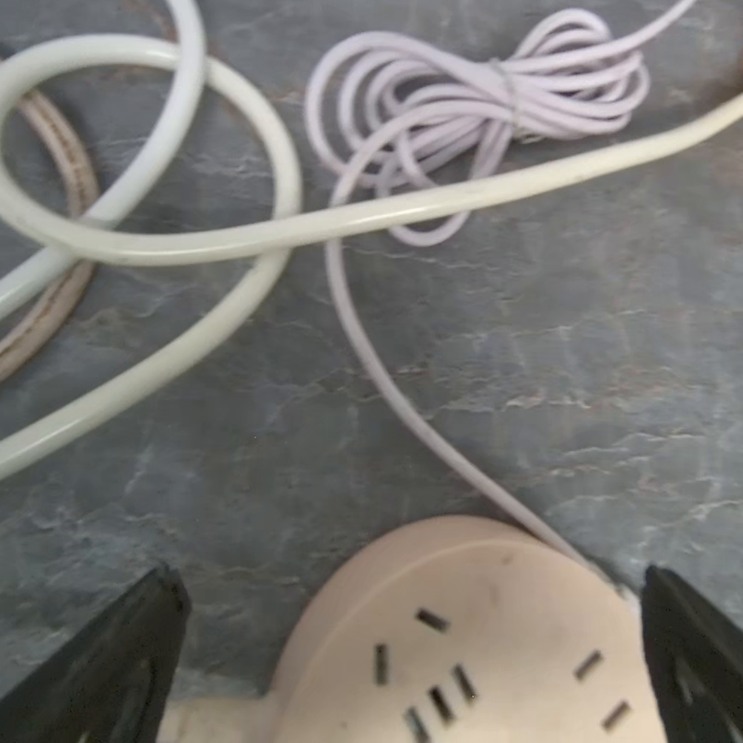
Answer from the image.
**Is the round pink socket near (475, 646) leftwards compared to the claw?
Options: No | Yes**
No

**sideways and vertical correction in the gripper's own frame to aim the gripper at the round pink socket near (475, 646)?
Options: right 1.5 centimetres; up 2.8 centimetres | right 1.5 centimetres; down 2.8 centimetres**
right 1.5 centimetres; down 2.8 centimetres

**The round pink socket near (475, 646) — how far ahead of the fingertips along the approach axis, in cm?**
0.7 centimetres.

